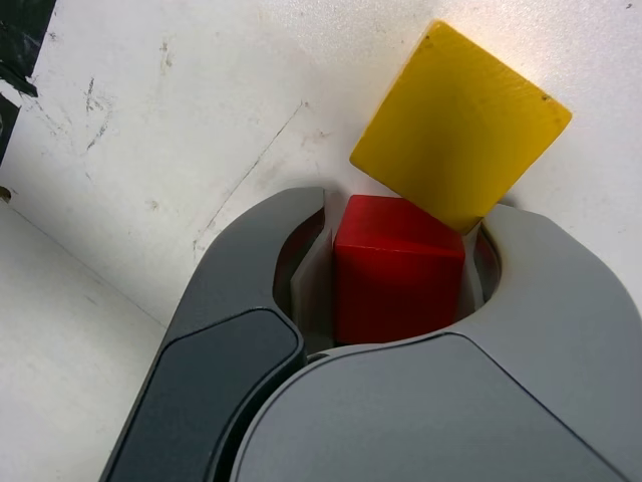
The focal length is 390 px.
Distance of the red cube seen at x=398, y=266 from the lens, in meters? 0.110m
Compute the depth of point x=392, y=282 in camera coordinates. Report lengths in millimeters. 112mm
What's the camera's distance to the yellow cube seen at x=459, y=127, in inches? 3.8in
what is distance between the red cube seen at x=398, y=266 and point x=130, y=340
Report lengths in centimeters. 18.2cm
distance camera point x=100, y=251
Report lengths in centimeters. 19.4cm
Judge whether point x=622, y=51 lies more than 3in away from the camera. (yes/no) yes
